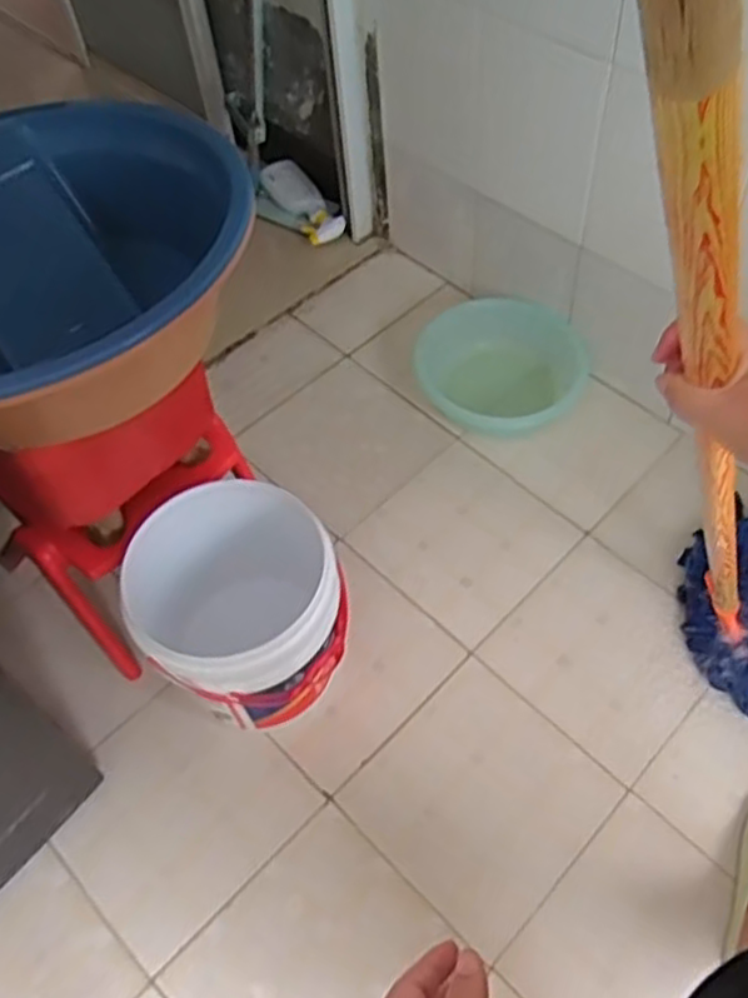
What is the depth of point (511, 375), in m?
1.56
